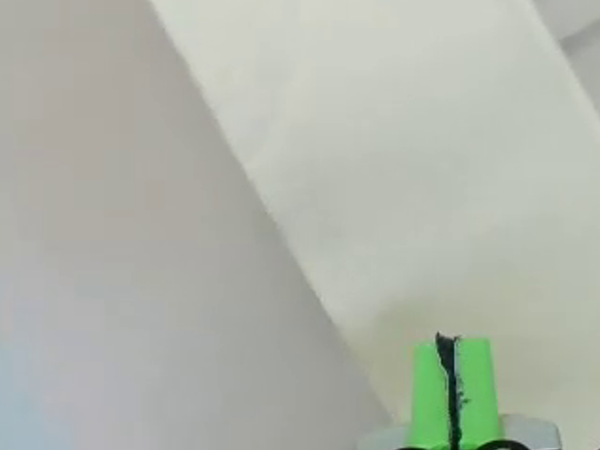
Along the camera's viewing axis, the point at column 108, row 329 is 0.481 m out.
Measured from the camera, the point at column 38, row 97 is 0.466 m away.
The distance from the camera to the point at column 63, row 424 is 0.522 m.
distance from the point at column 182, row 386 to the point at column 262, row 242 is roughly 0.126 m
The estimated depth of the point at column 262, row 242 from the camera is 0.420 m.
